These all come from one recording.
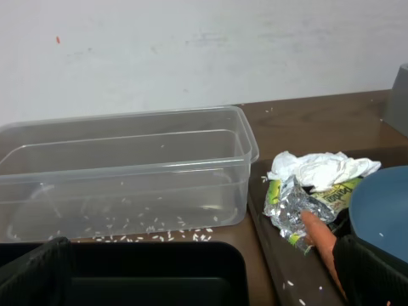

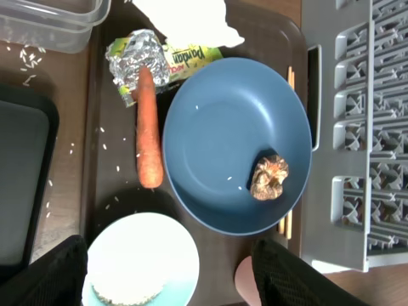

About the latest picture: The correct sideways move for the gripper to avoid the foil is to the right.
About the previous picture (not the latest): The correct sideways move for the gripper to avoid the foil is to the left.
